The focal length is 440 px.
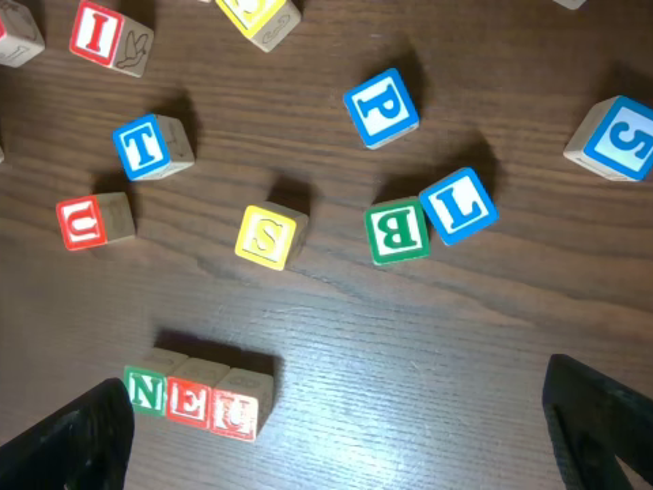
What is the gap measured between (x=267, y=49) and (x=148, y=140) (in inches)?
3.38

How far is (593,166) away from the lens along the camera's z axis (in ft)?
0.72

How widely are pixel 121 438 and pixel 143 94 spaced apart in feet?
0.79

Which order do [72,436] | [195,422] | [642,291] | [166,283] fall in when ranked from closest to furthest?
[72,436], [642,291], [195,422], [166,283]

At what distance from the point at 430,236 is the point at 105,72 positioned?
0.23 meters

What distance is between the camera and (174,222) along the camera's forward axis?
28.7 cm

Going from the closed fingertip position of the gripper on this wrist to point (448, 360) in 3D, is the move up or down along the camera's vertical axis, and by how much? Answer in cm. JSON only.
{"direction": "down", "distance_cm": 3.5}

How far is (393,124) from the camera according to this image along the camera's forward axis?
22.1 centimetres

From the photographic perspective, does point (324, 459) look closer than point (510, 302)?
No

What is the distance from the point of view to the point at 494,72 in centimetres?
23.5

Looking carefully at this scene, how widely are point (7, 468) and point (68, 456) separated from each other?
0.044ft

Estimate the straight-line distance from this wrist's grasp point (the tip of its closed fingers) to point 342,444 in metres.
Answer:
0.22

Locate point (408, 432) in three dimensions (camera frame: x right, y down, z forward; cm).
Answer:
(5.2, 11.8, 27.8)

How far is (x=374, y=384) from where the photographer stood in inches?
10.93

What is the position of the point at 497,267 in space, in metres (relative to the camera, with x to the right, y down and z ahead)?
(0.097, 0.013, 0.251)

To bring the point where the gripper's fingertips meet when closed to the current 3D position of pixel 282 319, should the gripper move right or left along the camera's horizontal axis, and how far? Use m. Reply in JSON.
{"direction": "left", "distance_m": 0.028}

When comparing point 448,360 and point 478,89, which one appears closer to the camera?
point 478,89

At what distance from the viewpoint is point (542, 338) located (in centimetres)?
25.2

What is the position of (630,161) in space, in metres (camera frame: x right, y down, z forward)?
(0.140, -0.039, 0.202)

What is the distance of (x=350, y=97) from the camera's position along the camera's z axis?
0.22 m

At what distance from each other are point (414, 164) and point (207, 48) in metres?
0.14

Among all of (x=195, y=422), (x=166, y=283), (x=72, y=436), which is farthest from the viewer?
(x=166, y=283)

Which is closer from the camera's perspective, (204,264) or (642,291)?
(642,291)

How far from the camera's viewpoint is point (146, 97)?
27.8cm

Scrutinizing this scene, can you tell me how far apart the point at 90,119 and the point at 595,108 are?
0.30 meters

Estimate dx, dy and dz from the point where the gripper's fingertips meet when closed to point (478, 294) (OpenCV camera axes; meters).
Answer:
(0.089, -0.006, 0.161)

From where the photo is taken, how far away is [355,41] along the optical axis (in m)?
0.25
